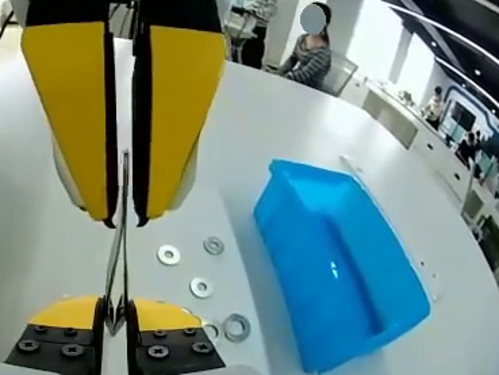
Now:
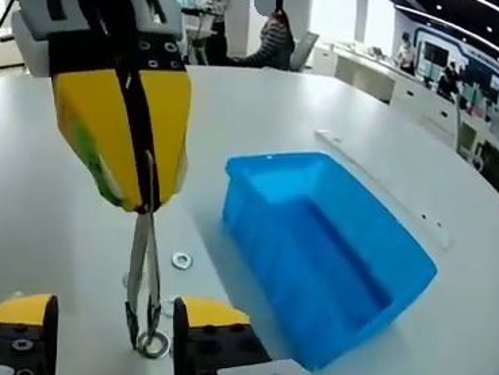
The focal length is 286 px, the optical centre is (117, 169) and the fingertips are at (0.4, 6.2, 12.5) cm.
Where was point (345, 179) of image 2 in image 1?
[367, 206]
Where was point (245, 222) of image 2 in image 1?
[274, 223]
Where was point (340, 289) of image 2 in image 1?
[344, 307]
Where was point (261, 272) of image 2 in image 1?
[282, 274]
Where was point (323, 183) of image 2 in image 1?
[346, 206]
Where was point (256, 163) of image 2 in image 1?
[296, 169]
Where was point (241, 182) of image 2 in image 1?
[281, 182]
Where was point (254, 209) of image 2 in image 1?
[286, 212]
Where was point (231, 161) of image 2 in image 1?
[276, 161]
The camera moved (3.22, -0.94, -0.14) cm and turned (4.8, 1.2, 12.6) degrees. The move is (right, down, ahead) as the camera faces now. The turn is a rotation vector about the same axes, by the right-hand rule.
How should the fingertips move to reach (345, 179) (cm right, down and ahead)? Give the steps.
In image 1: (367, 206)
Lens distortion: too large to triangulate
Depth by eye ≈ 19.7 cm
Right of the camera ≈ 20.4 cm
Down from the camera ≈ 0.9 cm
Offset = (right, down, depth) − fingertips = (20.4, 0.9, 19.7) − (0.4, 6.2, 12.5) = (20.0, -5.3, 7.2) cm
If I closed now, would that point be between the fingertips? no
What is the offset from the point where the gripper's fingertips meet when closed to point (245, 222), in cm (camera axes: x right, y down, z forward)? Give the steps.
In image 1: (274, 223)
Lens distortion: too large to triangulate
Depth by eye ≈ 19.2 cm
Right of the camera ≈ 9.3 cm
Down from the camera ≈ 3.9 cm
Offset = (right, down, depth) − fingertips = (9.3, 3.9, 19.2) − (0.4, 6.2, 12.5) = (8.9, -2.3, 6.7) cm
If I closed now, would that point be between the fingertips? no
